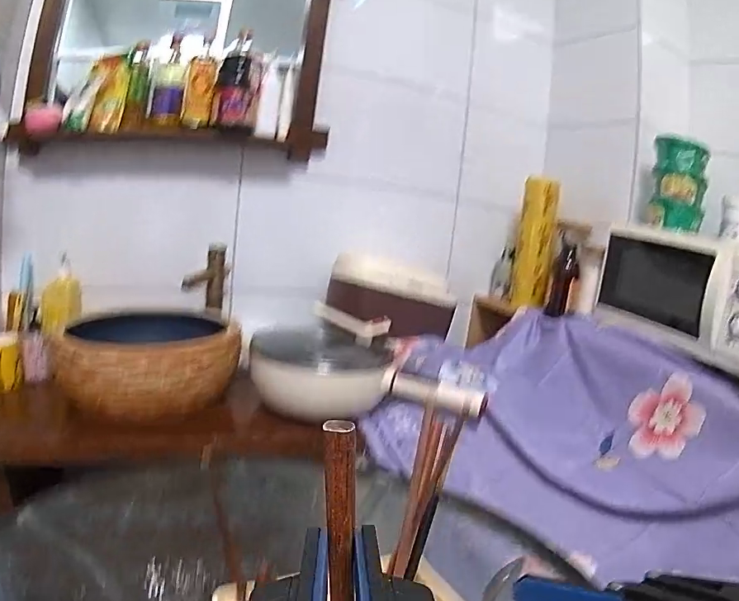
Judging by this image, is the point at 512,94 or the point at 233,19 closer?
the point at 233,19

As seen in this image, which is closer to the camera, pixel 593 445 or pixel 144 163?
pixel 593 445

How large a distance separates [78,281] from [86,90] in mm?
454

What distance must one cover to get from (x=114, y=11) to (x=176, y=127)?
406mm

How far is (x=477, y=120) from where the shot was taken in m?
1.390

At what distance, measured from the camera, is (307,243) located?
4.200ft

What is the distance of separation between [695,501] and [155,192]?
50.22 inches

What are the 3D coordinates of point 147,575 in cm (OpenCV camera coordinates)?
(-23.7, 28.2, 43.9)

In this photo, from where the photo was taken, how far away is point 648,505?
71.1cm

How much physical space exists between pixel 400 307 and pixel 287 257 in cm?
33.3

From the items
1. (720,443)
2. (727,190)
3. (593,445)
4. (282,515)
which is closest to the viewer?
(282,515)

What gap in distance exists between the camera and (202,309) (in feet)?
3.867

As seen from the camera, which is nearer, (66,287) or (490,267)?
(66,287)

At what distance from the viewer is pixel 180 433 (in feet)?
2.602

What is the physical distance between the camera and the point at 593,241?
4.006 ft

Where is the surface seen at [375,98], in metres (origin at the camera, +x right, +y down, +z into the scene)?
(0.020, -0.541, 1.274)

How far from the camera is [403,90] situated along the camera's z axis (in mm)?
1299

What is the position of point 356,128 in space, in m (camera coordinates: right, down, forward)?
(-0.030, -0.453, 1.273)

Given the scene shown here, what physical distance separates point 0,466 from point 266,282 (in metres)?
0.763

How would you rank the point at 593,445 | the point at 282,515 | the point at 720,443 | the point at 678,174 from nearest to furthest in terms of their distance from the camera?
the point at 282,515 < the point at 720,443 < the point at 593,445 < the point at 678,174

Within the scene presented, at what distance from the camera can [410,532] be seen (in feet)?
0.971

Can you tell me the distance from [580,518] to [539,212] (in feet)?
2.657

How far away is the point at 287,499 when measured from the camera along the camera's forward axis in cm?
64.5
